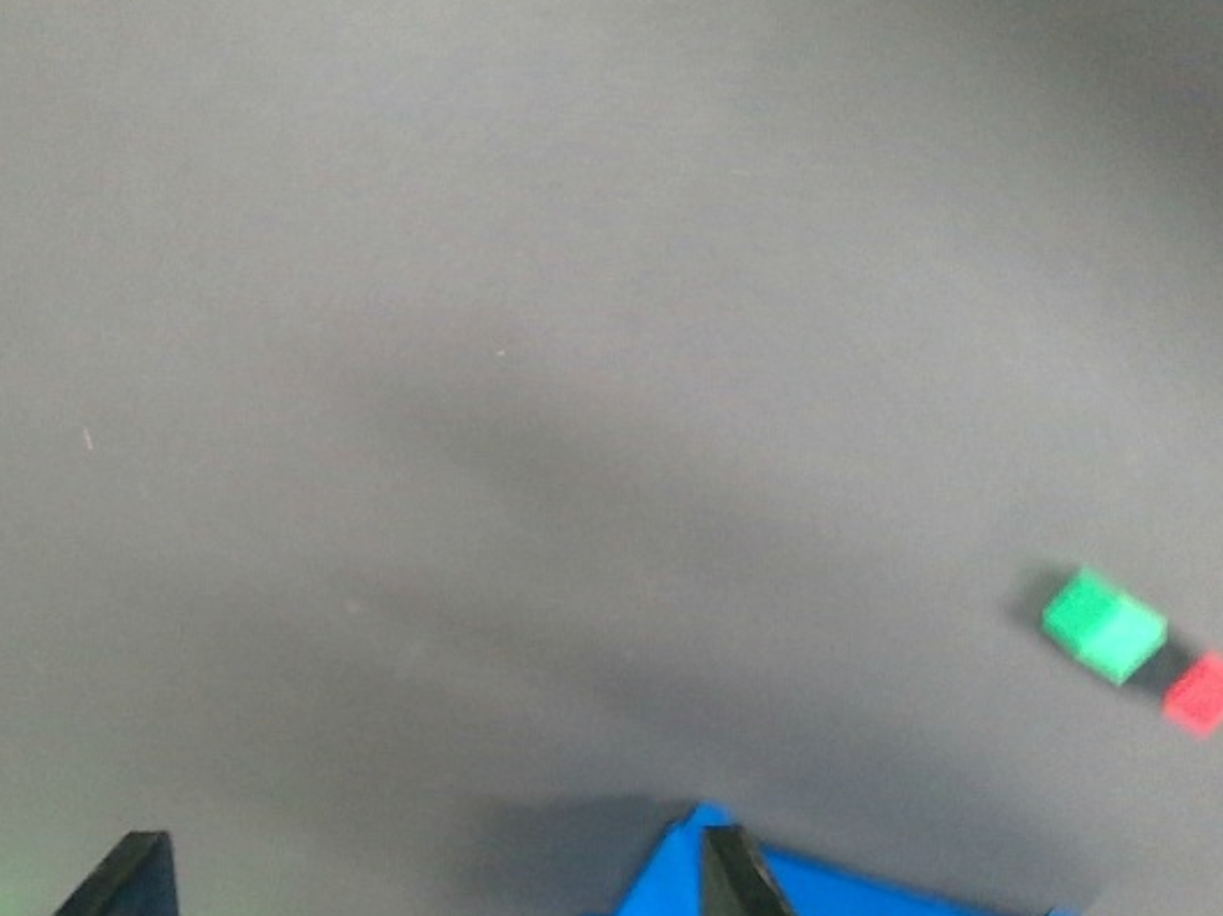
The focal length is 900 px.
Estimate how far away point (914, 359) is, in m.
0.436
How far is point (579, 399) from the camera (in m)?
0.442
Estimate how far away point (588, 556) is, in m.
0.479
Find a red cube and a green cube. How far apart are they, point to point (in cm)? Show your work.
Red cube: pixel (1196, 702), depth ≈ 50.8 cm
Green cube: pixel (1103, 625), depth ≈ 46.9 cm
Offset in the image plane ≈ 9.3 cm
Depth offset = 50.8 - 46.9 = 3.9 cm
Total distance = sqrt(offset in the image plane^2 + depth offset^2) = sqrt(9.3^2 + 3.9^2) = 10.1 cm
